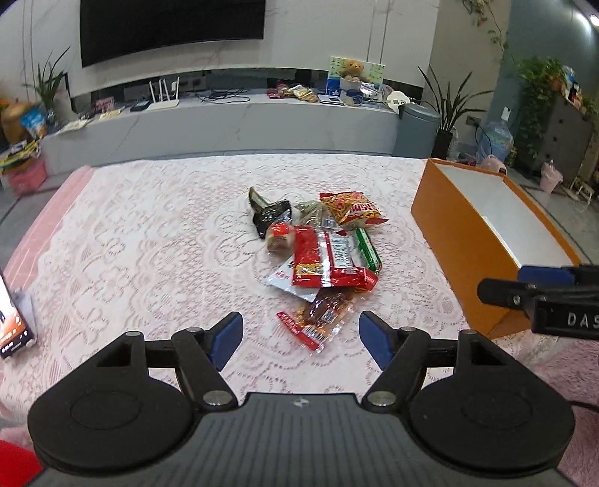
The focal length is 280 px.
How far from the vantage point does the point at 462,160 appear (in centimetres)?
187.5

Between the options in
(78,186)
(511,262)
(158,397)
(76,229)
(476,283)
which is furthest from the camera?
(78,186)

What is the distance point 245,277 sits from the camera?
36.5 cm

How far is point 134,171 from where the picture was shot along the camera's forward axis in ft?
1.855

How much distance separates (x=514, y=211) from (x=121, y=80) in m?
2.129

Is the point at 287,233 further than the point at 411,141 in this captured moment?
No

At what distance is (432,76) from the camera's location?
5.270 ft

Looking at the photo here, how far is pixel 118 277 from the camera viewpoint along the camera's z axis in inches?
13.34

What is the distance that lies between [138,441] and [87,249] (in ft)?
1.521

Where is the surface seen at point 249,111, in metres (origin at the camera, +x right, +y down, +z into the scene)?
(-0.297, -0.807, 1.462)

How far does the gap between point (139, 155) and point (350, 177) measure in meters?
1.504

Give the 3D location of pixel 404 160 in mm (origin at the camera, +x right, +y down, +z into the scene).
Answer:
(286, -247, 709)

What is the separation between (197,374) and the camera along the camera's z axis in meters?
0.070

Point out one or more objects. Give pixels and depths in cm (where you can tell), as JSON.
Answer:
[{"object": "snack packets", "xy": [322, 259], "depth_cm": 34.0}, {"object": "pink lace cloth", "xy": [150, 232]}]

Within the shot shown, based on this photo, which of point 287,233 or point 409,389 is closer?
point 409,389

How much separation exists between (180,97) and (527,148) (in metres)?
2.964

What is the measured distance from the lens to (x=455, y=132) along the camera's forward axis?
1820 mm

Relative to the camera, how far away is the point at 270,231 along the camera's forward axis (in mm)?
371
